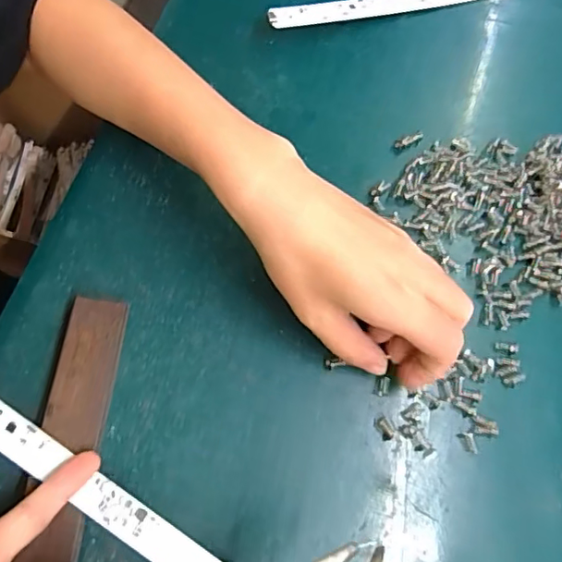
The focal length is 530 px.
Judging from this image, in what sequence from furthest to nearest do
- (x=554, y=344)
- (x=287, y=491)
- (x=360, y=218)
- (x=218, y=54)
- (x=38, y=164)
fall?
(x=38, y=164), (x=218, y=54), (x=554, y=344), (x=287, y=491), (x=360, y=218)

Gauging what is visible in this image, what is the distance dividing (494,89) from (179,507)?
1.155 feet

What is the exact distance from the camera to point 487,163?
0.38 metres

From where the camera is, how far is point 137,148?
33.8 centimetres

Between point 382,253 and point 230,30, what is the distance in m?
0.24

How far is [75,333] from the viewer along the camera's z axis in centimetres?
27.7

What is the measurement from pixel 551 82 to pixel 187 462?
1.199ft

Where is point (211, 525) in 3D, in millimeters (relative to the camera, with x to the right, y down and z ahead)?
(-38, 119, 275)

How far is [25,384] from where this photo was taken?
0.28 meters

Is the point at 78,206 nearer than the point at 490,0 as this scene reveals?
Yes

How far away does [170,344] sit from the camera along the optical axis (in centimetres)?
30.3

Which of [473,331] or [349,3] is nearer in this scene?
[473,331]

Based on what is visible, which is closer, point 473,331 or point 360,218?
point 360,218

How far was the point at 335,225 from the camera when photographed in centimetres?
25.7

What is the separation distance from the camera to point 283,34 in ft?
1.26

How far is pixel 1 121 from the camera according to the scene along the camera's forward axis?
0.91 m

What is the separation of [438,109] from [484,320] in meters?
0.15

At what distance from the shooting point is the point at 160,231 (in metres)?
0.32

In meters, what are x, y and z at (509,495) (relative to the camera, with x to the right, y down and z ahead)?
(0.113, 0.109, 0.314)

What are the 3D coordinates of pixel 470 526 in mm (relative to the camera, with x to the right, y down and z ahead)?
(91, 122, 305)

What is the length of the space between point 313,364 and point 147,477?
108 mm

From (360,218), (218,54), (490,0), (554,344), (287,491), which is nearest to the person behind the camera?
(360,218)

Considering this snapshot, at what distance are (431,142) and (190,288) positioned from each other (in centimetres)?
19.1
